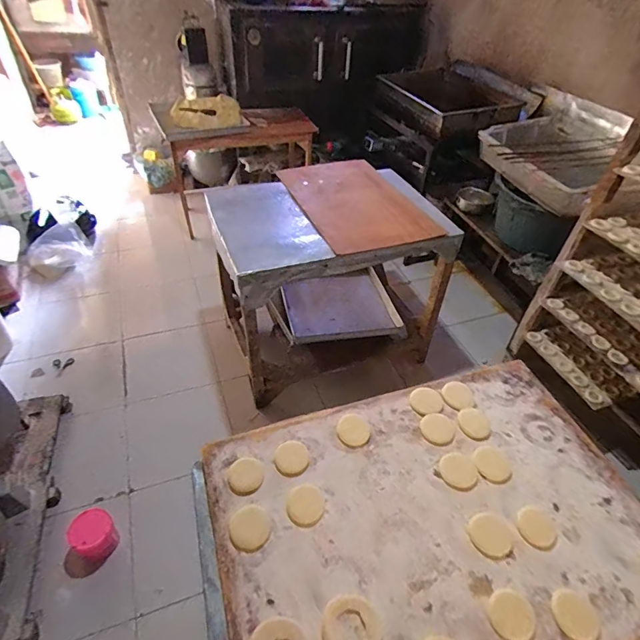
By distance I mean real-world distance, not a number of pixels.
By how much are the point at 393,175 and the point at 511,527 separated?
1618mm

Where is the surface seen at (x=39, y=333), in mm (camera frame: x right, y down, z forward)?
(-1578, 73, 2358)

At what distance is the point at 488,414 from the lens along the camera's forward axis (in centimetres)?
72.3

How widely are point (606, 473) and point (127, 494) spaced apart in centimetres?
150.1

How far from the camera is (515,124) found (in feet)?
6.714

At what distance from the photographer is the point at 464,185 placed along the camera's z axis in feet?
7.680

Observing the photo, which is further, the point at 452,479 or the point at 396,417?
the point at 396,417

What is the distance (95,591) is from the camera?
1.327 m

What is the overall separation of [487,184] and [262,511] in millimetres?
2233

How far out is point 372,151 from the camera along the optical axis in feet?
8.387

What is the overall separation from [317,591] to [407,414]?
307 mm

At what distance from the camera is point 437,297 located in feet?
5.846

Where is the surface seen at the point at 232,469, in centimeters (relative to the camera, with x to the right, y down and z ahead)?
(-13.2, 22.4, 63.1)

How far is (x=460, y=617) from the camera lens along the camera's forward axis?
0.510m

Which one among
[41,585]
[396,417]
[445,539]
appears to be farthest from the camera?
[41,585]

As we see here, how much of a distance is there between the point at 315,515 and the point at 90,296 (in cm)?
223.8

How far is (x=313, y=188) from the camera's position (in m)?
1.733

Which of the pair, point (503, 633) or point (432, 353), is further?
point (432, 353)

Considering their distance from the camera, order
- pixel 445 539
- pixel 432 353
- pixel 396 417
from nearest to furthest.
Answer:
pixel 445 539 → pixel 396 417 → pixel 432 353

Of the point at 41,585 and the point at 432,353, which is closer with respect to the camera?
the point at 41,585

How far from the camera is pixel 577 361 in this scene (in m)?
1.823

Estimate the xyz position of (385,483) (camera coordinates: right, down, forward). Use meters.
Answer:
(0.098, 0.244, 0.629)

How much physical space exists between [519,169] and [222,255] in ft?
4.223
